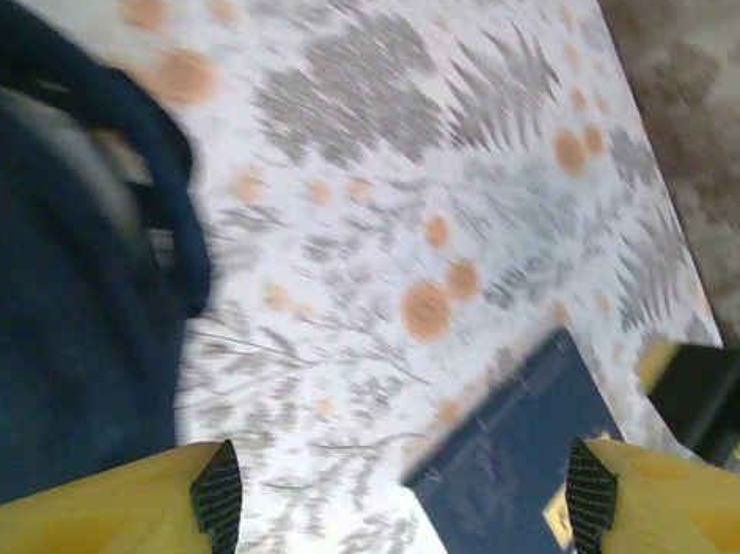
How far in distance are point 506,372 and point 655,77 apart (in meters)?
0.405

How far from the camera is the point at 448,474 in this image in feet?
1.257

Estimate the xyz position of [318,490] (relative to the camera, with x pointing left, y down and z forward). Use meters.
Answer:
(0.028, 0.117, 0.342)

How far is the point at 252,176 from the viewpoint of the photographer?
13.49 inches

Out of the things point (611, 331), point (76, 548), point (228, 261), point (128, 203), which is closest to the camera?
point (76, 548)

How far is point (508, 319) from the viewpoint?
44.5 centimetres

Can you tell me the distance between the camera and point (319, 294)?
358mm

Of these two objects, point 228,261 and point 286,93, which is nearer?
point 228,261

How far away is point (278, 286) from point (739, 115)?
51.6cm

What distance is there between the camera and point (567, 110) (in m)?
0.522

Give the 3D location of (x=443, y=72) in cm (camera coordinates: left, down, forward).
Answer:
(-5.4, -15.0, 44.0)

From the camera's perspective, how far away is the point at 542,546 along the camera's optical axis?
0.419 meters

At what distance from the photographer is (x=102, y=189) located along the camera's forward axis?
281 mm

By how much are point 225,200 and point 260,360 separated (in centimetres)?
8.8

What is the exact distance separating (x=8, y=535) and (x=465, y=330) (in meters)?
0.367

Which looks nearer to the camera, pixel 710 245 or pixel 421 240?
pixel 421 240

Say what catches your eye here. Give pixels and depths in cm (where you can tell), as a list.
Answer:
- yellow label (558,518)
- flower-printed table cloth (404,72): 41.9 cm
- large navy blue backpack (11,261)

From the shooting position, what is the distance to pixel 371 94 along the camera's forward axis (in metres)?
0.400
